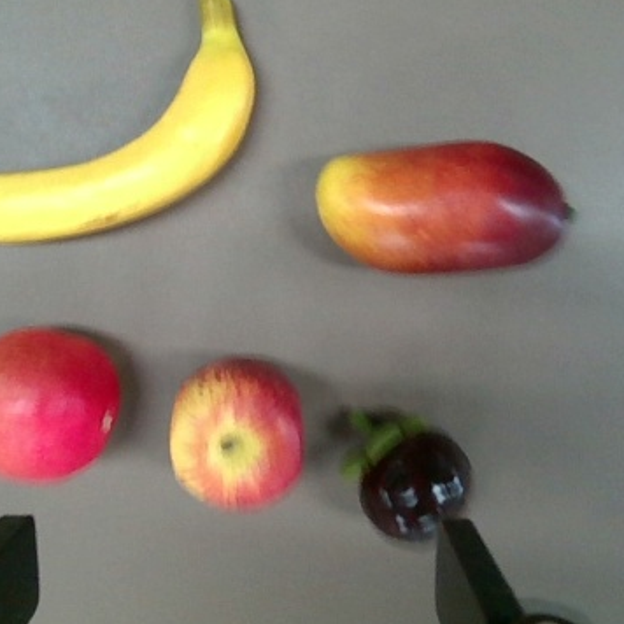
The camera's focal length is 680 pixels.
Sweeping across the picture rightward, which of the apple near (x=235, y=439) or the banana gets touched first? The banana
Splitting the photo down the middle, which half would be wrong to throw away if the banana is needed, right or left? Left
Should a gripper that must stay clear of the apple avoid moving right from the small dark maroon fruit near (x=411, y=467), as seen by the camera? No
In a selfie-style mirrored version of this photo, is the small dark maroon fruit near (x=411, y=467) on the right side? No
